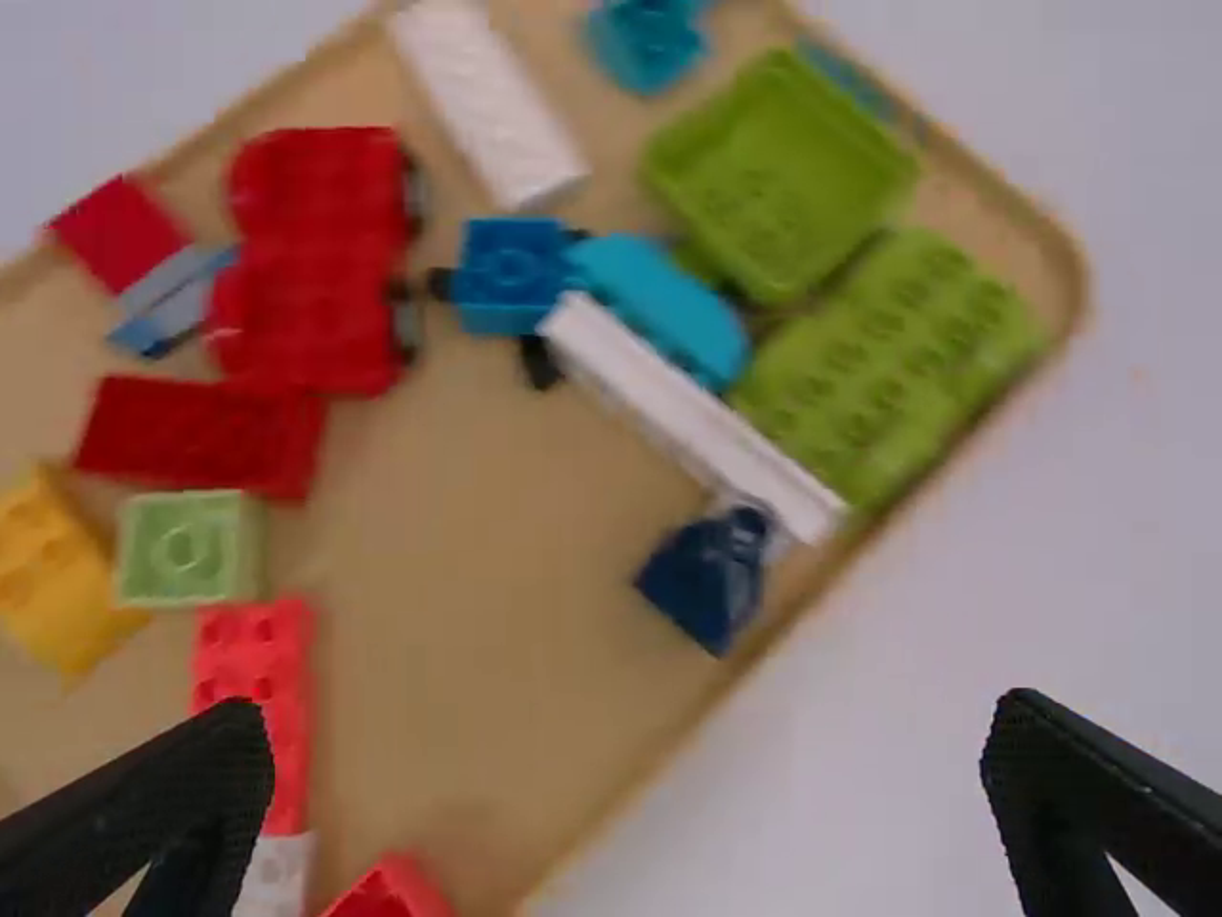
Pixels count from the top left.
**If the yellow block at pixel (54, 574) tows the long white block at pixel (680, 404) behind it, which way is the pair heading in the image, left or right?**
left

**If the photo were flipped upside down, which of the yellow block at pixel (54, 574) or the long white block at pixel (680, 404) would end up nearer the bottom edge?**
the long white block

